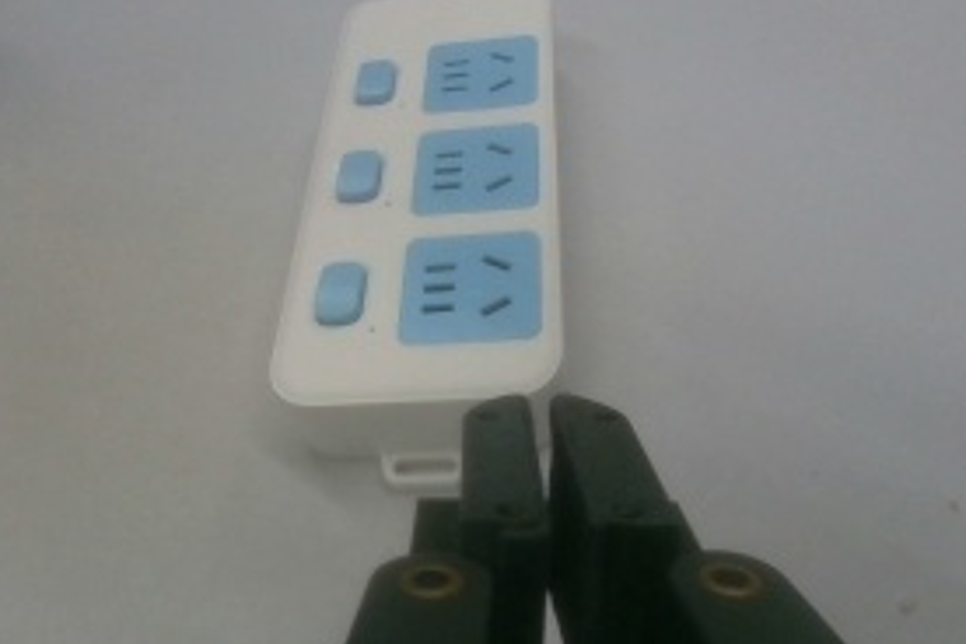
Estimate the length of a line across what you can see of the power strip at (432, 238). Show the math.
True size ≈ 7.0 cm
Edges: (299, 238), (558, 238)
Size in the image = 558 − 299 = 259 px
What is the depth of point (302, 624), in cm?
18.1
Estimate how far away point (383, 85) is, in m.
0.232
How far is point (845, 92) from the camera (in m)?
0.250
